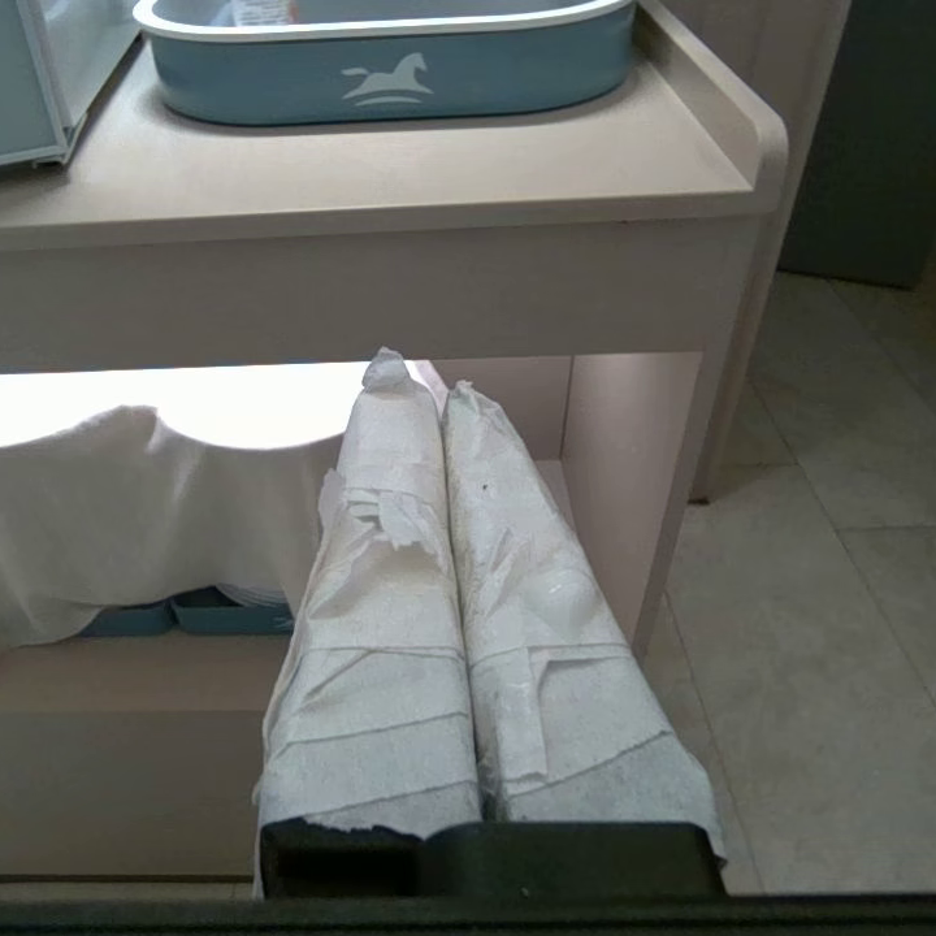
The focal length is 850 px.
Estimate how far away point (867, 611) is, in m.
1.306
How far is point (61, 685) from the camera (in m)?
0.824
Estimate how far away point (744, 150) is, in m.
0.446
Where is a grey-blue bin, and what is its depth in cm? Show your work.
Position in the image: (376, 60)
Endpoints: (155, 62), (631, 62)
Size in the image = 631 − 155 = 476 px
Real size ≈ 31.4 cm
Distance = focal length × real size ÷ size in the image = 850 × 31.4 ÷ 476 = 56.1 cm
